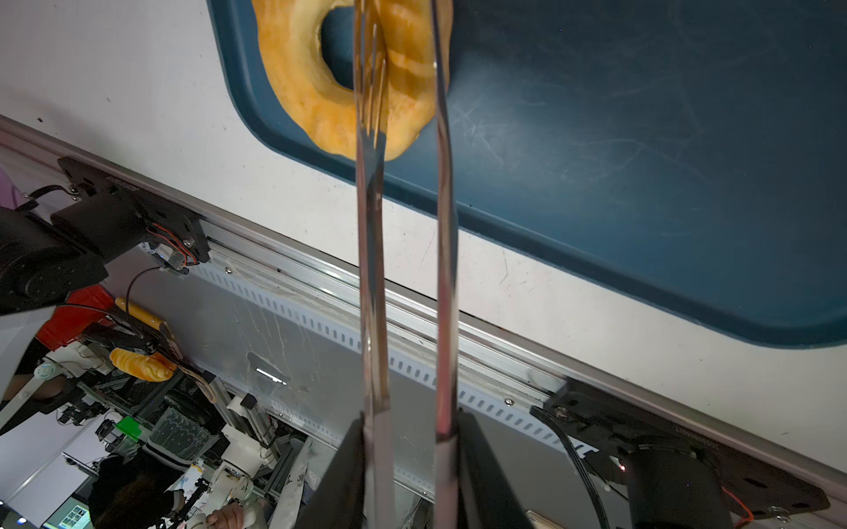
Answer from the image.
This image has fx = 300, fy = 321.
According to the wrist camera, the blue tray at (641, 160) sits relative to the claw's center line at 2.6 inches up.
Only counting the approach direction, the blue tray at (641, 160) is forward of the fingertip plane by 3.5 inches.
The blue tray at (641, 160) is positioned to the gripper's right.
